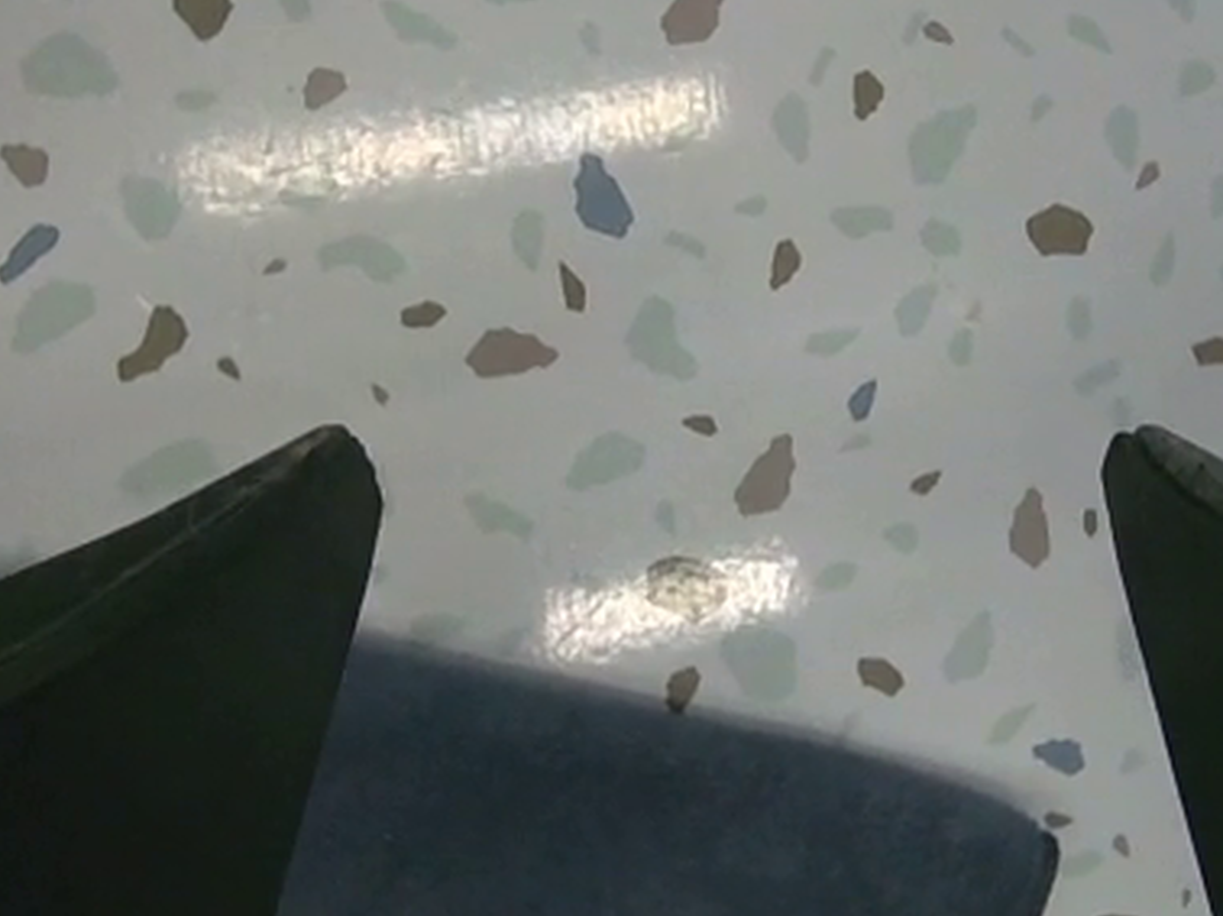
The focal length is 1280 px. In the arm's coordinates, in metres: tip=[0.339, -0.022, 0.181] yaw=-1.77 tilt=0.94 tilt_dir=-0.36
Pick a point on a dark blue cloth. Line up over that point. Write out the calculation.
Dark blue cloth: pixel (655, 894)
Spot straight below the gripper: (591, 404)
Gap right in the picture ≈ 0.016 m
Gap up in the picture ≈ -0.120 m
Picture right, in the arm's axes = (cos(yaw), sin(yaw)) = (cos(-1.77), sin(-1.77)) = (-0.198, -0.980)
Picture up, in the arm's axes = (-sin(yaw), cos(yaw)) = (0.980, -0.198)
Move = gap right * picture right + gap up * picture up = 0.016 * (-0.198, -0.980) + (-0.120) * (0.980, -0.198) = (-0.121, 0.008) m
New position = tip + move = (0.339, -0.022) + (-0.121, 0.008) = (0.218, -0.014) m
Length of the move = sqrt((-0.121)^2 + 0.008^2) = 0.121 m
Lined up before moving (within 0.02 m)? 0.121 >= 0.02, so no
